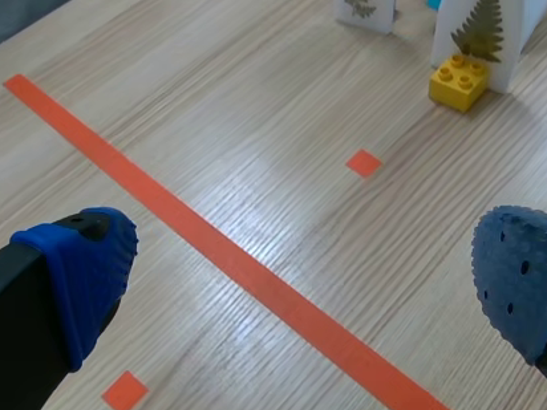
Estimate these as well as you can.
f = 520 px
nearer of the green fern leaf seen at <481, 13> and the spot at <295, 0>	the green fern leaf seen at <481, 13>
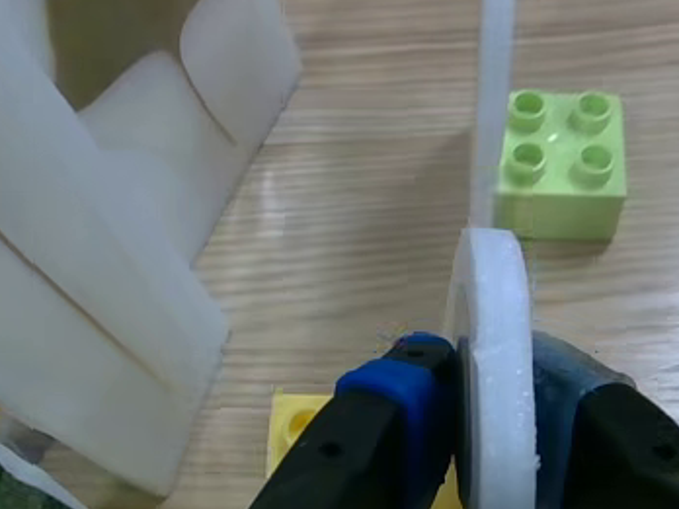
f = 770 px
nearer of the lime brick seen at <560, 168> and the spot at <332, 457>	the spot at <332, 457>
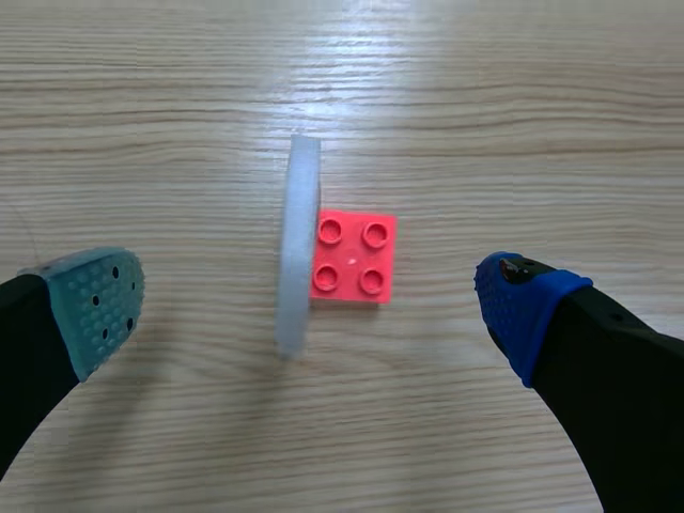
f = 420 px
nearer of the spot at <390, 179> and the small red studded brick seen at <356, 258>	the small red studded brick seen at <356, 258>
